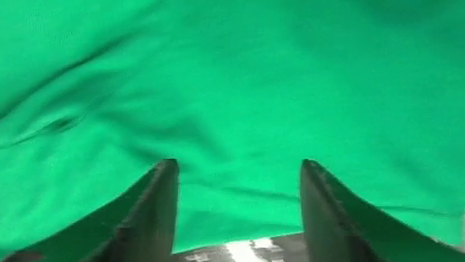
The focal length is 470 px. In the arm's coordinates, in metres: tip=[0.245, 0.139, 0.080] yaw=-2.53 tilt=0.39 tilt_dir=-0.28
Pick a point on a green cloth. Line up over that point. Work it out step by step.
Green cloth: pixel (240, 0)
Going straight down, the gripper lands at: (279, 70)
Offset right in the image ≈ -0.016 m
Offset up in the image ≈ 0.032 m
Image right, in the arm's axes = (cos(yaw), sin(yaw)) = (cos(-2.53), sin(-2.53)) = (-0.819, -0.574)
Image up, in the arm's axes = (-sin(yaw), cos(yaw)) = (0.574, -0.819)
Move = offset right * image right + offset up * image up = -0.016 * (-0.819, -0.574) + 0.032 * (0.574, -0.819) = (0.031, -0.017) m
Goal = tip + move = (0.245, 0.139) + (0.031, -0.017) = (0.276, 0.122) m
Length of the move = sqrt(0.031^2 + (-0.017)^2) = 0.035 m
Lined up to begin with (within 0.02 m)? 0.035 >= 0.02, so no
